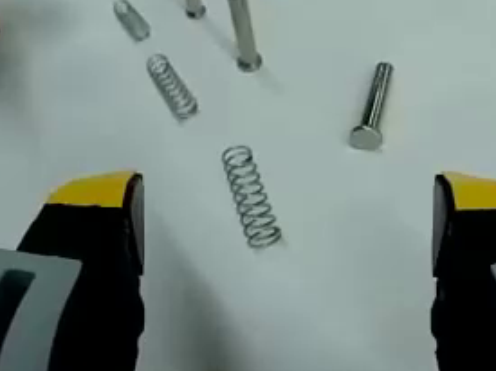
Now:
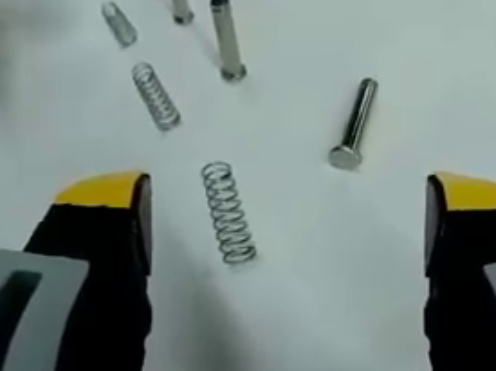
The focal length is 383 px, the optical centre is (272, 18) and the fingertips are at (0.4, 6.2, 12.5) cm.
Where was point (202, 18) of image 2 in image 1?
[216, 10]
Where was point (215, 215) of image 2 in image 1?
[237, 199]
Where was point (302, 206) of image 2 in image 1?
[324, 187]
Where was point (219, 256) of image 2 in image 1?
[242, 240]
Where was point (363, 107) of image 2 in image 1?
[380, 90]
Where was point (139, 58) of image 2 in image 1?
[154, 51]
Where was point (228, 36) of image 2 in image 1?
[243, 25]
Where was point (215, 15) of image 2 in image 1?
[231, 2]
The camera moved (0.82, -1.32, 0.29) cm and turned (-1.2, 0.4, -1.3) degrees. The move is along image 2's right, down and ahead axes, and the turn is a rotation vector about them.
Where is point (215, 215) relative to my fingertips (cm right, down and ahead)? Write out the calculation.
Match in image 1: (237, 199)
Lens distortion: too large to triangulate
Depth by eye: about 17.5 cm
Right of the camera: about -2.9 cm
Down from the camera: about 10.1 cm
From the fingertips = (right, down, depth) - fingertips = (-2.9, 10.1, 17.5) - (0.4, 6.2, 12.5) = (-3.3, 3.9, 5.0) cm
Between the fingers? no
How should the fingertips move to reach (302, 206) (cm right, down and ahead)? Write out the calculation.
Match in image 1: (324, 187)
Lens distortion: too large to triangulate
Depth by eye: about 17.6 cm
Right of the camera: about 1.5 cm
Down from the camera: about 9.5 cm
From the fingertips = (right, down, depth) - fingertips = (1.5, 9.5, 17.6) - (0.4, 6.2, 12.5) = (1.1, 3.3, 5.1) cm
Between the fingers? no
